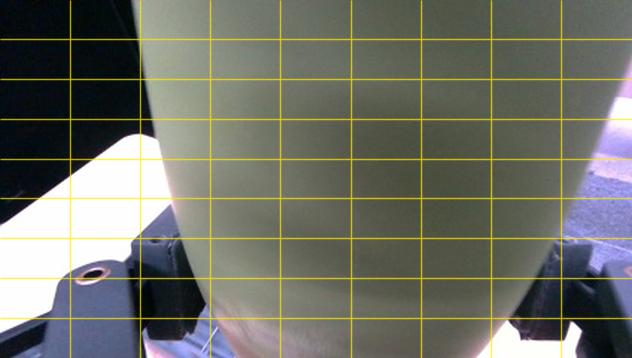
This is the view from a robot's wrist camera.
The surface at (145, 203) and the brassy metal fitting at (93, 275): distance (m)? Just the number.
0.424
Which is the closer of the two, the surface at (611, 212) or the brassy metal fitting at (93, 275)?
brassy metal fitting at (93, 275)
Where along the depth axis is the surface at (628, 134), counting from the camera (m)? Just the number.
1.425
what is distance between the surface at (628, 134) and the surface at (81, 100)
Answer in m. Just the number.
2.156
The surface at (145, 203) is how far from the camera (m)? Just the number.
0.446
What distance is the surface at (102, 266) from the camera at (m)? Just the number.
0.066
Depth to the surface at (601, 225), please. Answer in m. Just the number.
1.147
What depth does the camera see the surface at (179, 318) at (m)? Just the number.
0.075
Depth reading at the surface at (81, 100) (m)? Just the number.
0.993
